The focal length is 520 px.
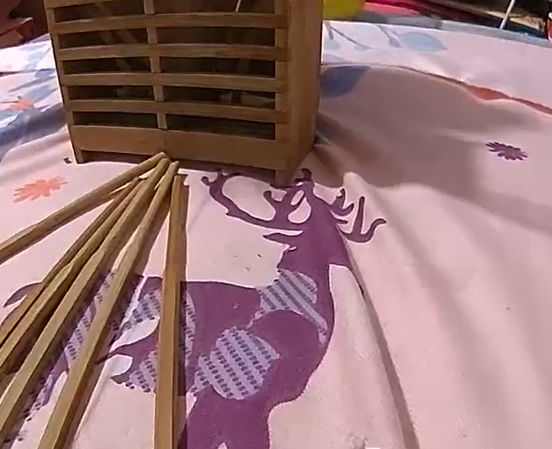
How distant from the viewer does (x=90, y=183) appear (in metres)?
0.29

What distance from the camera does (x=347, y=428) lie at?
150 millimetres

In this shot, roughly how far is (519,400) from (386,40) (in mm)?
398

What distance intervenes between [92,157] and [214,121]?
89mm

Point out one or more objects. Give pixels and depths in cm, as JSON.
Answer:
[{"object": "wooden holder", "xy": [183, 62], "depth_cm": 26.5}, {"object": "chopsticks", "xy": [47, 343], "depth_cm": 18.1}, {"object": "table", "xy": [506, 266], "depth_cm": 21.1}]

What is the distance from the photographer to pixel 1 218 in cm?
26.2

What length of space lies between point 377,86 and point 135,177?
0.20 metres

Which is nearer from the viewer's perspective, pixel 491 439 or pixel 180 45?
pixel 491 439

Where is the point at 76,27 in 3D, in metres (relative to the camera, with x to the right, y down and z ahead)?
(-0.108, -0.116, 0.267)

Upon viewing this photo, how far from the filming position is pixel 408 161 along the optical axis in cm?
28.6

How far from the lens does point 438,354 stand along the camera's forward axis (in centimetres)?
17.2

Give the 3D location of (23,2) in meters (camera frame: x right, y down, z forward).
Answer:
(-0.980, -0.944, 1.807)

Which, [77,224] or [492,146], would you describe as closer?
[77,224]

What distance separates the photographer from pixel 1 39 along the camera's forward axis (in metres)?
1.75

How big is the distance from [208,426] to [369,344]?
0.205ft

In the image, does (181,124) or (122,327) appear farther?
(181,124)

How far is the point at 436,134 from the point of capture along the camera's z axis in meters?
0.32

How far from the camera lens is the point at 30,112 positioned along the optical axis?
1.184 feet
